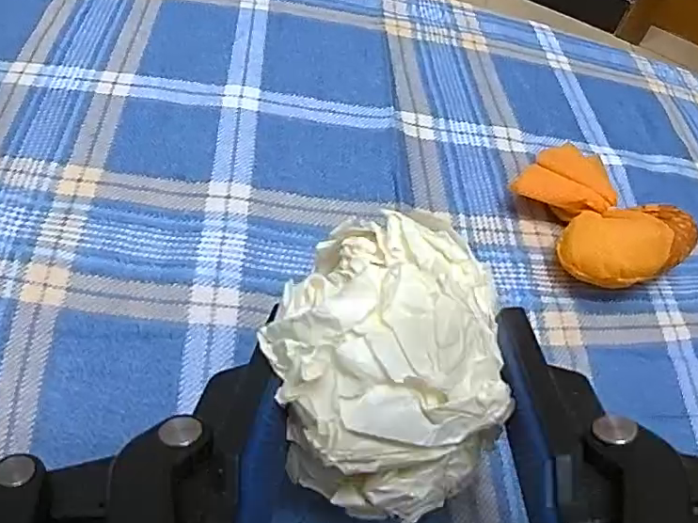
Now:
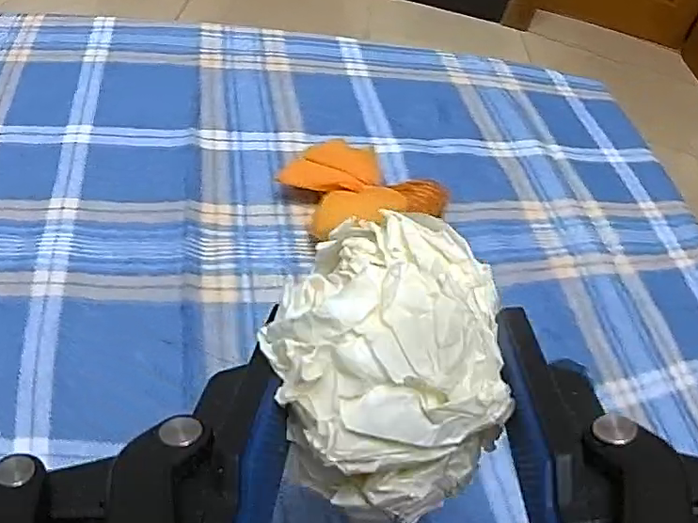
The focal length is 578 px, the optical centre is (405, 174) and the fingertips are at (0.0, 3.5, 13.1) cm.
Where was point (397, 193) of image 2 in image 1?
[654, 219]
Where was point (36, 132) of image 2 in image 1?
[182, 88]
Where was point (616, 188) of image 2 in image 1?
out of view
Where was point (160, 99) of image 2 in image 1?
[342, 66]
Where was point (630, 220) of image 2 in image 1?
out of view
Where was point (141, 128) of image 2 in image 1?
[323, 100]
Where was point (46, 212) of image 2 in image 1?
[205, 200]
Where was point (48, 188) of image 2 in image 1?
[205, 167]
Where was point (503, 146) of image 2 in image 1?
out of view
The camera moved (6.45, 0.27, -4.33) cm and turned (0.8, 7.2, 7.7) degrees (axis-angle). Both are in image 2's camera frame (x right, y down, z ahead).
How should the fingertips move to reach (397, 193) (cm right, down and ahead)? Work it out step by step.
In image 1: (654, 219)
Lens distortion: too large to triangulate
Estimated depth ~ 22.9 cm
Right of the camera = (x - centre x) * depth / focal length = (397 - 405) * 22.9 / 578 = -0.3 cm
Down from the camera = (y - centre y) * depth / focal length = (193 - 174) * 22.9 / 578 = 0.8 cm
Offset = (right, down, depth) - fingertips = (-0.3, 0.8, 22.9) - (0.0, 3.5, 13.1) = (-0.3, -2.7, 9.8) cm
Between the fingers? no
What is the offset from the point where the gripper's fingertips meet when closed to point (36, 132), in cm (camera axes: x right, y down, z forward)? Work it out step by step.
In image 1: (182, 88)
Lens distortion: too large to triangulate
Estimated depth ~ 22.9 cm
Right of the camera ~ -17.2 cm
Down from the camera ~ -2.0 cm
Offset = (right, down, depth) - fingertips = (-17.2, -2.0, 22.9) - (0.0, 3.5, 13.1) = (-17.2, -5.5, 9.8) cm
Between the fingers? no
